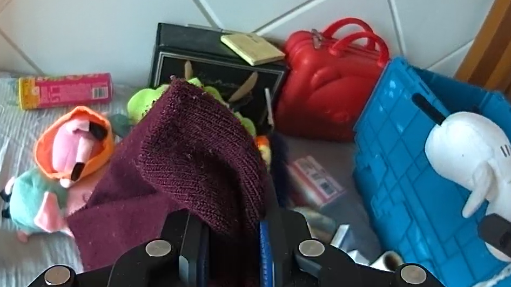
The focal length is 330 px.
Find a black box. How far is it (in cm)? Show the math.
Position in the image: (216, 65)
Edge pixels: (155, 44), (276, 97)
Span in pixels = √((276 − 155)² + (97 − 44)²) = 132 px
True span ≈ 28.3 cm
Depth = focal length × true span / span in pixels = 330 × 28.3 / 132 = 70.8 cm
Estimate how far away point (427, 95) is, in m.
0.505
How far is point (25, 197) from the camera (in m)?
0.403
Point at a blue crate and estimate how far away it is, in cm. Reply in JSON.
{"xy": [414, 209], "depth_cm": 46.7}
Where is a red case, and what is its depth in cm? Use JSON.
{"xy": [333, 75], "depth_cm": 68.9}
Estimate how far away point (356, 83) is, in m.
0.702
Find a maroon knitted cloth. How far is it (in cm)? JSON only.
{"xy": [189, 155], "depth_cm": 10.0}
